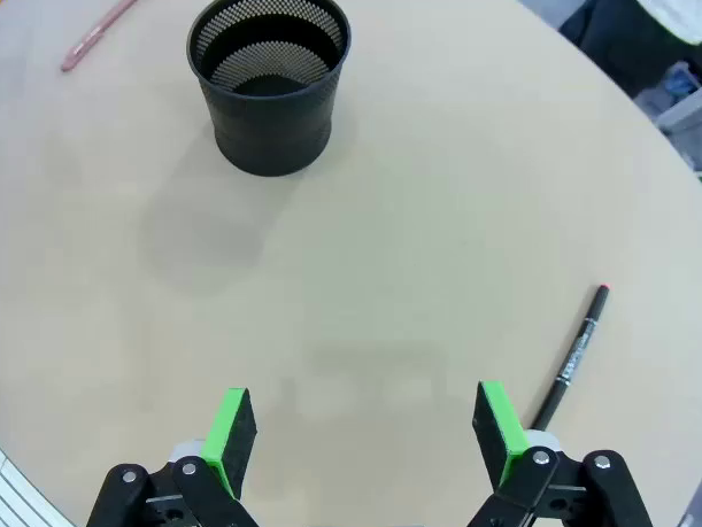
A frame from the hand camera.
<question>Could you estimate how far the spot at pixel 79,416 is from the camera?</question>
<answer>~228 millimeters</answer>
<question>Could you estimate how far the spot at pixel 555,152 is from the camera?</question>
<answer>~312 millimeters</answer>
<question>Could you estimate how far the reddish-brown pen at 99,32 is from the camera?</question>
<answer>~276 millimeters</answer>
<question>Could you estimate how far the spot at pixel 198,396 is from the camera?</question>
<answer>~244 millimeters</answer>
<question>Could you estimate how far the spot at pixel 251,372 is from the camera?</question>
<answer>~252 millimeters</answer>
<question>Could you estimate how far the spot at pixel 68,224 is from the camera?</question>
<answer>~249 millimeters</answer>
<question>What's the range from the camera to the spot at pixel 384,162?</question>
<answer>~288 millimeters</answer>
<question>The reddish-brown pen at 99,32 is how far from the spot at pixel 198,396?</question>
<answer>~312 millimeters</answer>
